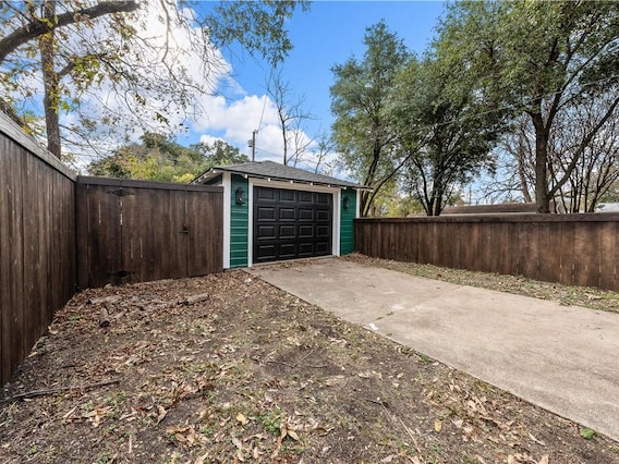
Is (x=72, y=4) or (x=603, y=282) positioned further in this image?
(x=603, y=282)

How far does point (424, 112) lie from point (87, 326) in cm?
949

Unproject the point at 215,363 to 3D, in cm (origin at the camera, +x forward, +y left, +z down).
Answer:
(215, 78, 108)

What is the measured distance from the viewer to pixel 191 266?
5.33 meters

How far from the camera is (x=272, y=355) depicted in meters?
2.29

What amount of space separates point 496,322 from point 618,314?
177cm

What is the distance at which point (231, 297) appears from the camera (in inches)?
157

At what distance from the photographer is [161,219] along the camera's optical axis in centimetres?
493

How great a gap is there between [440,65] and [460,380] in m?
8.63

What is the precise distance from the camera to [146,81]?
14.7 ft

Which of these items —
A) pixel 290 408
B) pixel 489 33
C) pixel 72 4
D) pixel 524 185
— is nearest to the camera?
pixel 290 408

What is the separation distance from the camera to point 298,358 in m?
2.25

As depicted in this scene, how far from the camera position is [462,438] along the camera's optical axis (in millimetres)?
1428

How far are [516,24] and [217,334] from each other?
8.39m

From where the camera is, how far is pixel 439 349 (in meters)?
2.39

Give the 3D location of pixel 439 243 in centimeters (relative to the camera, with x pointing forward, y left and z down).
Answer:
(649, -322, 28)

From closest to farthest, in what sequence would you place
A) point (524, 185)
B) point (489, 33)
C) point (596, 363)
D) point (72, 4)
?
point (596, 363) → point (72, 4) → point (489, 33) → point (524, 185)

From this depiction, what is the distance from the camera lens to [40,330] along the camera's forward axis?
2522 millimetres

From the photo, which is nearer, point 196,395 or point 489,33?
point 196,395

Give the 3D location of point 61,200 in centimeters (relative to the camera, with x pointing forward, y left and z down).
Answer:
(341, 326, -41)

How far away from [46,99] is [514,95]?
34.5 ft

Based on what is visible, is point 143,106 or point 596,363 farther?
point 143,106

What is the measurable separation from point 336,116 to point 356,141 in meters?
1.45
